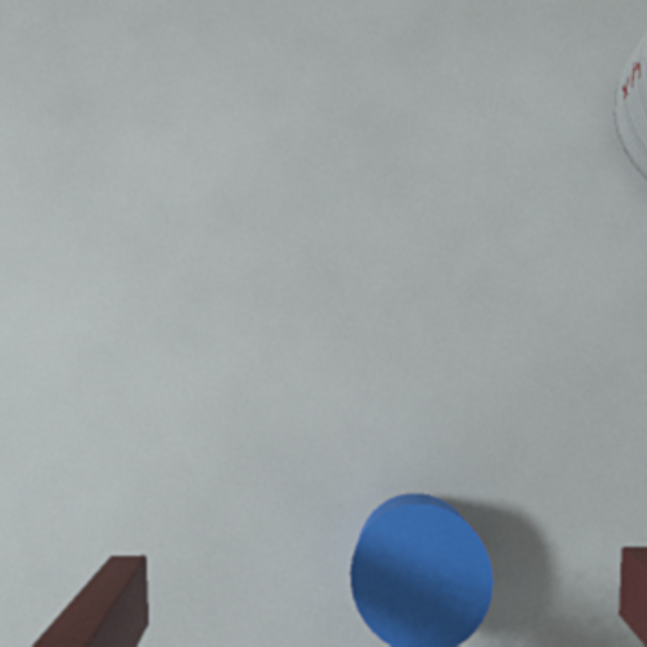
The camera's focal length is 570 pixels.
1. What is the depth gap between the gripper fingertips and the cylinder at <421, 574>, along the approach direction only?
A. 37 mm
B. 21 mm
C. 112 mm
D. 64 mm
A
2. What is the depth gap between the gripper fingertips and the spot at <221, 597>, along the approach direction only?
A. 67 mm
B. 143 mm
A
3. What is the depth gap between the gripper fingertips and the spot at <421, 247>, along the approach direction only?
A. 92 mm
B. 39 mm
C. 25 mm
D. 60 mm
A
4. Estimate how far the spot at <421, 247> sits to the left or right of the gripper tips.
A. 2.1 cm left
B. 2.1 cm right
B
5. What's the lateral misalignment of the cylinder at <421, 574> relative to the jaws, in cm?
1.3 cm right
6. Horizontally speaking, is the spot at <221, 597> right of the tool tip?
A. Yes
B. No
B
